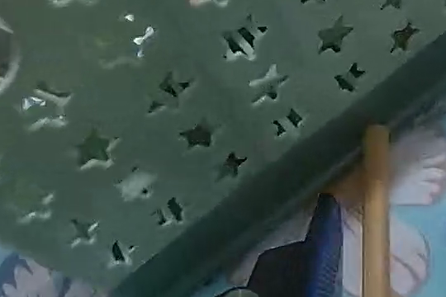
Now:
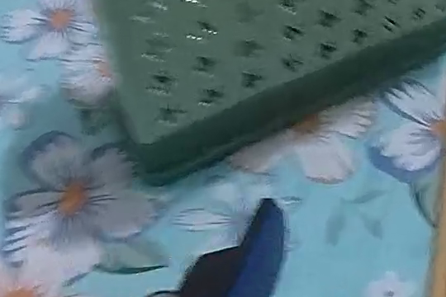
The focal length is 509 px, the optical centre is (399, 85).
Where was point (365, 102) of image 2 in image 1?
[433, 139]
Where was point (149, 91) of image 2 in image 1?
[65, 247]
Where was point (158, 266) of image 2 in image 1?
out of view
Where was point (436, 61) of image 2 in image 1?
out of view
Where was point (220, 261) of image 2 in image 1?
on the gripper
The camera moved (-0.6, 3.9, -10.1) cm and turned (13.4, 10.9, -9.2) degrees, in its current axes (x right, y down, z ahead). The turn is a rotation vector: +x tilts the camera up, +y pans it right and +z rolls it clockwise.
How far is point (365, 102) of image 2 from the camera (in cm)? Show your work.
Same point in image 1: (433, 139)
Lens distortion: small
Corrected for the turn = (433, 139) rotated by (-13.4, -10.9, 9.2) degrees = (315, 263)
Parallax in y = 263 - 102 = 161 px
Pixels from centre = 263 - 85 = 178 px
Depth = (focal length · move down - pixels from centre · move ahead) / parallax = (509 · 3.9 - 178 · (-10.1)) / 161 = (1985.1 - (-1797.8)) / 161 = 3782.9 / 161 = 23.5 cm
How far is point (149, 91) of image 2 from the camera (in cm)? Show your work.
Same point in image 1: (65, 247)
Lens distortion: too large to triangulate
Depth by eye ≈ 16.7 cm
